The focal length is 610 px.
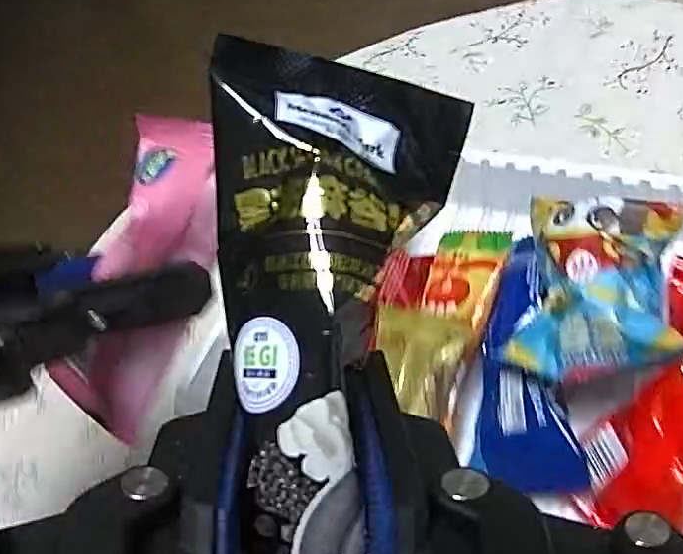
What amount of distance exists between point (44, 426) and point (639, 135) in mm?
406

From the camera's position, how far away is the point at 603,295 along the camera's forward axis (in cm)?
19.8

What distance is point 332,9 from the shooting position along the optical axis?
4.509ft

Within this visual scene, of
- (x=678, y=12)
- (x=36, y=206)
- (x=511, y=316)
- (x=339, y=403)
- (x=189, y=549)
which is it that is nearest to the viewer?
(x=189, y=549)

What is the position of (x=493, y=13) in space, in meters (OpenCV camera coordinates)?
(0.113, -0.188, 0.402)

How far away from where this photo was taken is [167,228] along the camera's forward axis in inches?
7.98

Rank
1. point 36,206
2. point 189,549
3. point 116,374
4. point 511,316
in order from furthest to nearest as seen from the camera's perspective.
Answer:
point 36,206 → point 511,316 → point 116,374 → point 189,549

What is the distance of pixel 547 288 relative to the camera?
22.1 centimetres

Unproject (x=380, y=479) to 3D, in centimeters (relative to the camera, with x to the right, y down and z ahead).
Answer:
(0.6, 2.9, 8.4)

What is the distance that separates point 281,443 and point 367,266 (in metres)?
0.035

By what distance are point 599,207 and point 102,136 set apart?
1551 millimetres

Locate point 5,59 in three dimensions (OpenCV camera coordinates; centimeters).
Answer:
(-149.6, -94.5, 228.1)

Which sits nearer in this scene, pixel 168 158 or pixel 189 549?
pixel 189 549

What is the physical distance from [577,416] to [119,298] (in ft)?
0.570

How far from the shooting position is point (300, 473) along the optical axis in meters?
0.098

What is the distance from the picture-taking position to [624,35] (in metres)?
0.339

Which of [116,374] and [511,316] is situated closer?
[116,374]

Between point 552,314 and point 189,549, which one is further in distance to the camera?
point 552,314

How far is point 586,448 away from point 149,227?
7.11 inches

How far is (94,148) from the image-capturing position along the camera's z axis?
151.7 centimetres

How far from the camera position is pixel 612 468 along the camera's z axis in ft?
0.656

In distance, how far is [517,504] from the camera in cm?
7.4

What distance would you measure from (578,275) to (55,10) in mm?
2796
